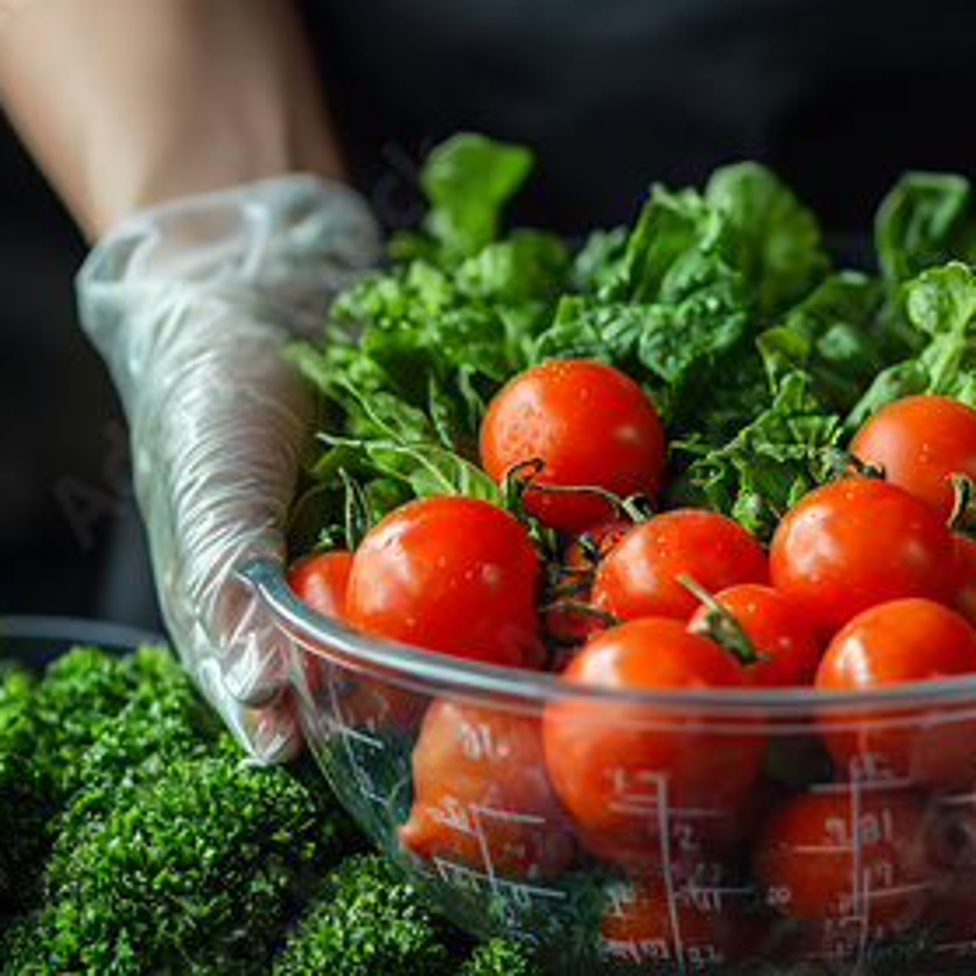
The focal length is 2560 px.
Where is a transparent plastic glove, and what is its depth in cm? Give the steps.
Position in the image: (225, 407)
Edges: (225, 190), (232, 729)
Size in pixels = sqrt((232 - 225)^2 + (729 - 190)^2) = 539 px
Physical size: about 16.0 cm
Distance from the camera = focal length * physical size / size in pixels = 2560 * 16.0 / 539 = 76.0 cm
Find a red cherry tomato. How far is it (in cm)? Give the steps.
Position in the image: (652, 750)
Edges: (634, 620), (666, 865)
Size in pixels = sqrt((666 - 634)^2 + (865 - 620)^2) = 247 px
Physical size: about 5.1 cm
Distance from the camera = focal length * physical size / size in pixels = 2560 * 5.1 / 247 = 52.9 cm
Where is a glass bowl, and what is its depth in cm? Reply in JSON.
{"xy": [788, 816], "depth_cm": 53.8}
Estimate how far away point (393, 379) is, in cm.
72.6
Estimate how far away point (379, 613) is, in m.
0.575
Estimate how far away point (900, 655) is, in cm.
54.1
